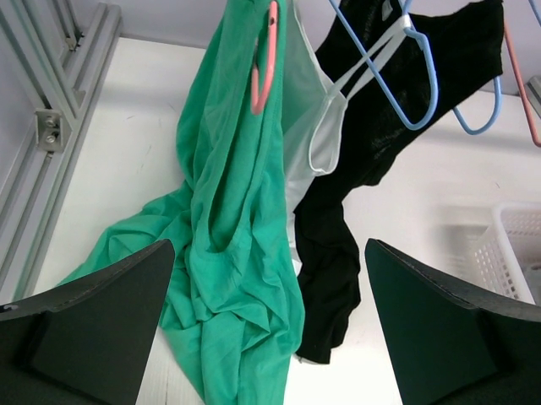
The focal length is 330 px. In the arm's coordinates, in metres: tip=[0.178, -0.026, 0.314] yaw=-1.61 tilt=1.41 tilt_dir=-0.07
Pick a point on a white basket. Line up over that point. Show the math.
White basket: at (508, 249)
Going straight down, the gripper lands at: (233, 338)
Offset right in the image ≈ 0.363 m
Offset up in the image ≈ 0.114 m
Image right, in the arm's axes = (cos(yaw), sin(yaw)) = (cos(-1.61), sin(-1.61)) = (-0.039, -0.999)
Image up, in the arm's axes = (-sin(yaw), cos(yaw)) = (0.999, -0.039)
Move = offset right × image right + offset up × image up = 0.363 × (-0.039, -0.999) + 0.114 × (0.999, -0.039) = (0.100, -0.367) m
Target = tip + move = (0.178, -0.026) + (0.100, -0.367) = (0.278, -0.393) m
Length of the move = √(0.100² + (-0.367)²) = 0.380 m
Lined up before moving (within 0.02 m)? 0.380 ≥ 0.02, so no
